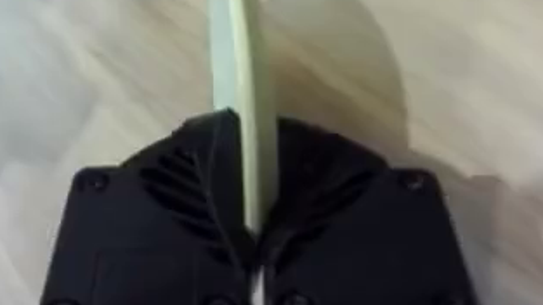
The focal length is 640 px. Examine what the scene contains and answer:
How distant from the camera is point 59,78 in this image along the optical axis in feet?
1.006

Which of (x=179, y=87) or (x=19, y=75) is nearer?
(x=179, y=87)

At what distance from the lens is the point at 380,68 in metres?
0.236

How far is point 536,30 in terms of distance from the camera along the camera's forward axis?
0.213 m

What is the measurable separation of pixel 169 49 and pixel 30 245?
11.5 centimetres

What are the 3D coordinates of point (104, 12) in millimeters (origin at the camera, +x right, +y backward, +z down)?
(-81, -300, -68)

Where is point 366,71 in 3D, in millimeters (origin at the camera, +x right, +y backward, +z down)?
(36, -238, -31)

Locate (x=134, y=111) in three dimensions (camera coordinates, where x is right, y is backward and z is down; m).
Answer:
(-0.062, -0.284, -0.018)

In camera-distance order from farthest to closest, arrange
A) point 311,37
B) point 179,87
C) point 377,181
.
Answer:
point 179,87 > point 311,37 > point 377,181

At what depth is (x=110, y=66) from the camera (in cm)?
29.3

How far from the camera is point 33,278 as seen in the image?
29.8 centimetres

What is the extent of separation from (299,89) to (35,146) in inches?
5.56

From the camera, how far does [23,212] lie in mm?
307

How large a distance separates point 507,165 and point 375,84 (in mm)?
54

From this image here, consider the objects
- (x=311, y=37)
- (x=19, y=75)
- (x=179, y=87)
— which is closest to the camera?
(x=311, y=37)

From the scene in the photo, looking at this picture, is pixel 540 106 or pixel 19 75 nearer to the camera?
pixel 540 106

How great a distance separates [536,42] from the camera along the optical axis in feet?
0.697

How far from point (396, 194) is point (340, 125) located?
7.8 cm

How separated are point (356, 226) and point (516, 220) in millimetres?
79

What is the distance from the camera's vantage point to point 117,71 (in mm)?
291

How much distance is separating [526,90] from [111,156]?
0.174 metres

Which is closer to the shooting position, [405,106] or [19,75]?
[405,106]

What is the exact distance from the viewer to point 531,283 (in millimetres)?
208
